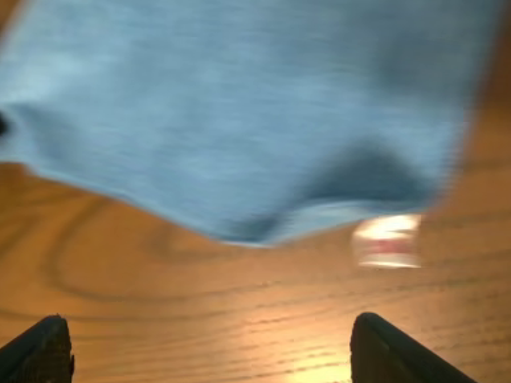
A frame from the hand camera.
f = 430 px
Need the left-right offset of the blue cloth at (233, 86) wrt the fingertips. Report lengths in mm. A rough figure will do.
right: 15 millimeters

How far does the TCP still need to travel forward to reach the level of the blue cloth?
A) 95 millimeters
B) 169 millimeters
B

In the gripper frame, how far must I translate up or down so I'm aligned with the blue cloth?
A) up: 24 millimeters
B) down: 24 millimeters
A

